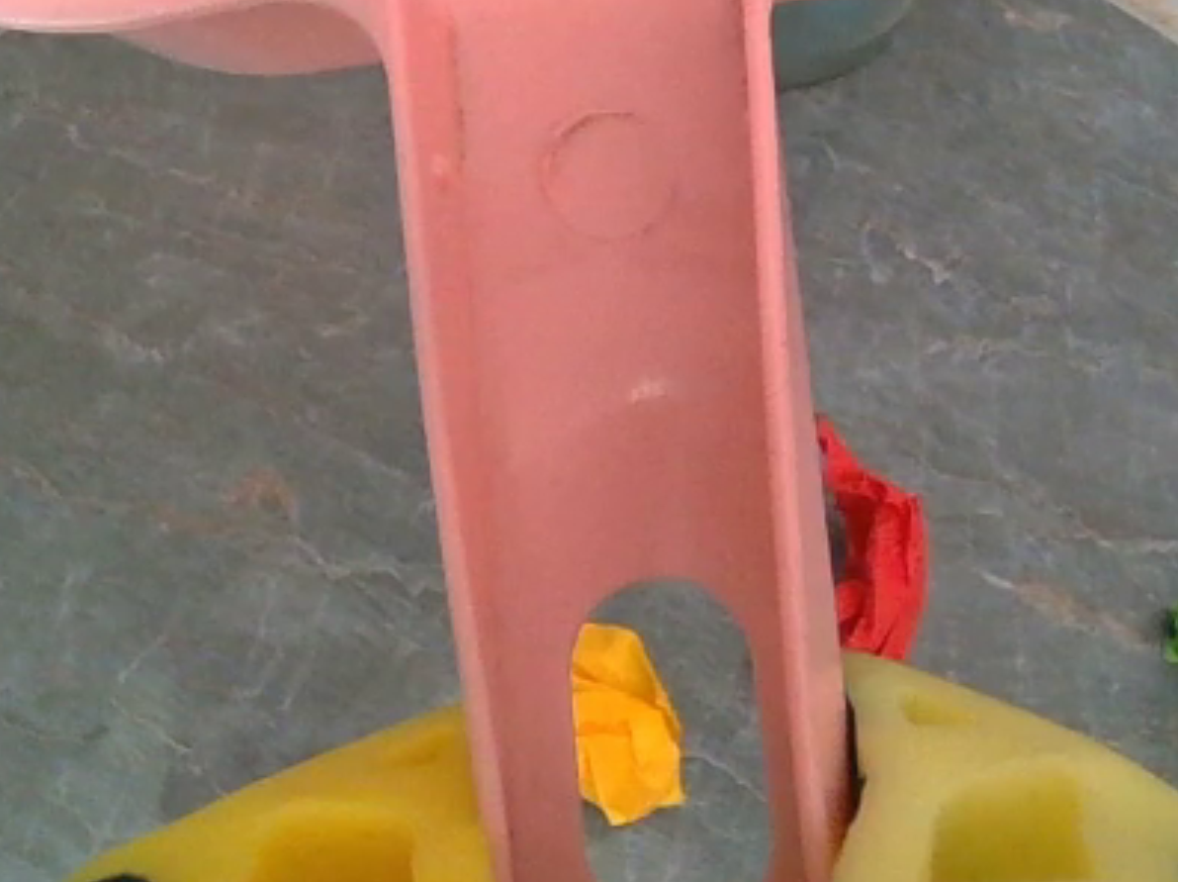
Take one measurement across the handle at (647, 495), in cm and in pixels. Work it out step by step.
Actual size ≈ 2.4 cm
Edge pixels: (440, 520), (817, 476)
Apparent size = √((817 − 440)² + (520 − 476)²) = 380 px
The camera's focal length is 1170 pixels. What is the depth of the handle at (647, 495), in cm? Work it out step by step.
Depth = focal length × actual size ÷ apparent size = 1170 × 2.4 ÷ 380 = 7.4 cm
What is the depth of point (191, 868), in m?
0.065
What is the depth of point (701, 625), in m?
0.330
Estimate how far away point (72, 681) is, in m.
0.281
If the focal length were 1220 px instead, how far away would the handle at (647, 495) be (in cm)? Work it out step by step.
Depth = focal length × actual size ÷ apparent size = 1220 × 2.4 ÷ 380 = 7.7 cm
